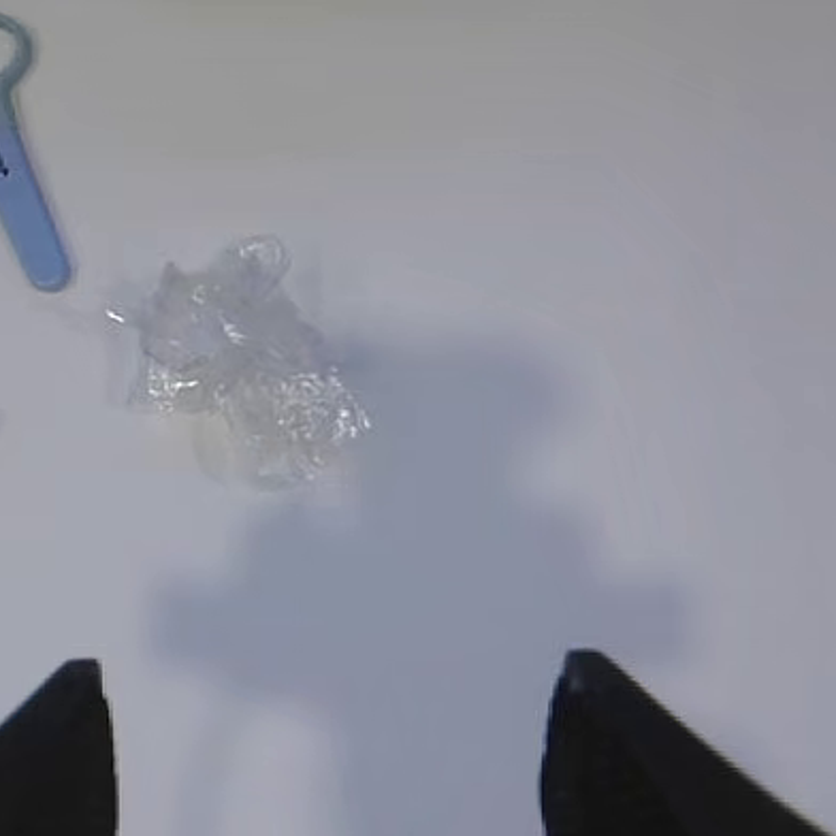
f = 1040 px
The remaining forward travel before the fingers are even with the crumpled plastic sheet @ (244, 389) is 25 cm.
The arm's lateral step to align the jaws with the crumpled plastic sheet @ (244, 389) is 2 cm left.
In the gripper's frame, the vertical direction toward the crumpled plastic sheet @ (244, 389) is down.
